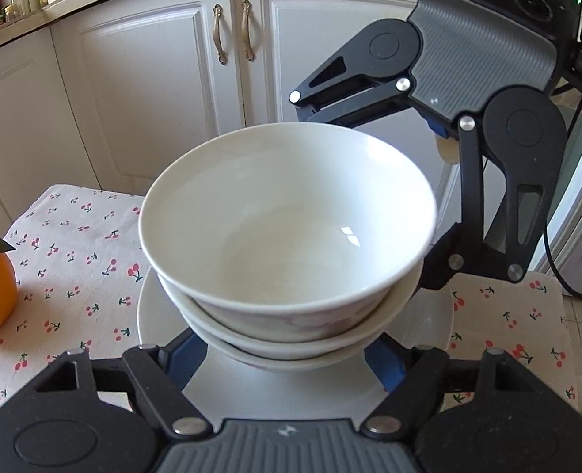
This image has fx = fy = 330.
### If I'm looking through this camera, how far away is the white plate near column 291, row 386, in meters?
~0.175 m

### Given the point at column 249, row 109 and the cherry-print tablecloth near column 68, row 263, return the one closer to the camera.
the cherry-print tablecloth near column 68, row 263

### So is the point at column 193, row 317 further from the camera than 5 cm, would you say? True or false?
true

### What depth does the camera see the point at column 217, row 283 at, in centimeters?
~13.3 cm

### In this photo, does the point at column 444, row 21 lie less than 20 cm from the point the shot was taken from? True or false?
true

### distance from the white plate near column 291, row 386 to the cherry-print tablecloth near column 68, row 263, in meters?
~0.234 m

